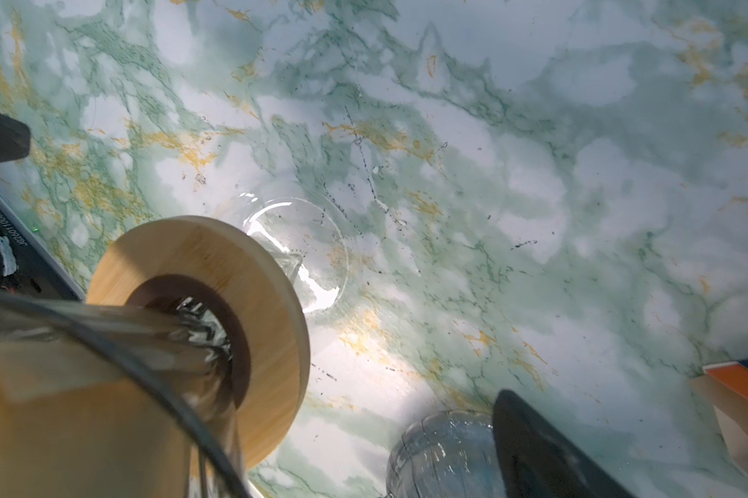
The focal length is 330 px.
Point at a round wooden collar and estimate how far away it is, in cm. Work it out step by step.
Position in the image: (194, 256)
Opposite edges: (131, 230), (300, 404)
Size in the image = √((300 - 131)² + (404 - 230)²) = 243 px
Real size ≈ 9.1 cm
Depth = focal length × real size / size in the image = 330 × 9.1 / 243 = 12.4 cm
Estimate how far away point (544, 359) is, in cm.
21.2
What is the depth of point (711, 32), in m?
0.170
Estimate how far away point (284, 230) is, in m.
0.248
